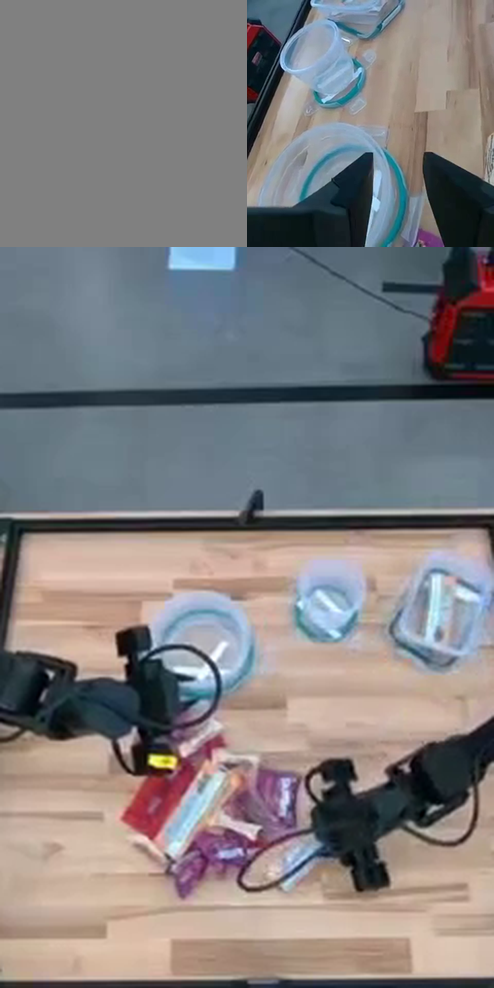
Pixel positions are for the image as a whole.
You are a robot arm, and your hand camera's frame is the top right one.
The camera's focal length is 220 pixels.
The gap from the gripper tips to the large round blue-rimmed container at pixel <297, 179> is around 29.6 cm.
